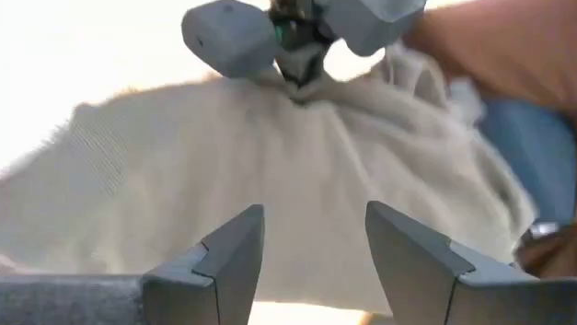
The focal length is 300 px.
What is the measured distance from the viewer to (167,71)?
31.7 centimetres

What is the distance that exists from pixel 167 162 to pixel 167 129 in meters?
0.03

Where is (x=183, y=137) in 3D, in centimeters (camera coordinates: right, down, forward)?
(-9.9, -2.3, 28.2)

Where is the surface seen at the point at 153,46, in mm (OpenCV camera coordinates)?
(-146, -126, 323)

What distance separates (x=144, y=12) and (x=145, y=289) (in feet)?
1.25

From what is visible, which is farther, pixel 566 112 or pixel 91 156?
pixel 566 112

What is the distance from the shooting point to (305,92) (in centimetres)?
29.7

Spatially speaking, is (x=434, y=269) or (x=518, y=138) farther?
(x=518, y=138)

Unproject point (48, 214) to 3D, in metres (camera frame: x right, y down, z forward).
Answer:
(-0.197, 0.042, 0.245)

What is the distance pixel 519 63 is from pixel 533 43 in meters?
0.04

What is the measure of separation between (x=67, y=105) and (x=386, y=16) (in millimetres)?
301

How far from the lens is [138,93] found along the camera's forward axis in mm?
294

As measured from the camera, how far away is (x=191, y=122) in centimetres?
28.9

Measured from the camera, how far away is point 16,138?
27.8 centimetres

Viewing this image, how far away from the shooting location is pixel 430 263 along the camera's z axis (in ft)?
0.22

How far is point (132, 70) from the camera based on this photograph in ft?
1.02

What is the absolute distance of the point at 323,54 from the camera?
0.869ft

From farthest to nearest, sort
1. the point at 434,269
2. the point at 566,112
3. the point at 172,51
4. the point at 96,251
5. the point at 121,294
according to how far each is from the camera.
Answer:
the point at 566,112 > the point at 172,51 > the point at 96,251 > the point at 434,269 > the point at 121,294

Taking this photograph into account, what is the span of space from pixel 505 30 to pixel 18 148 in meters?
0.76

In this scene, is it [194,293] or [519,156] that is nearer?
[194,293]

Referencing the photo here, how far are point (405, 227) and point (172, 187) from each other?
0.23m

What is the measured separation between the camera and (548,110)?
1.940ft

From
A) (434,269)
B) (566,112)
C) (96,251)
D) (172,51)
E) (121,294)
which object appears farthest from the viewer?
(566,112)
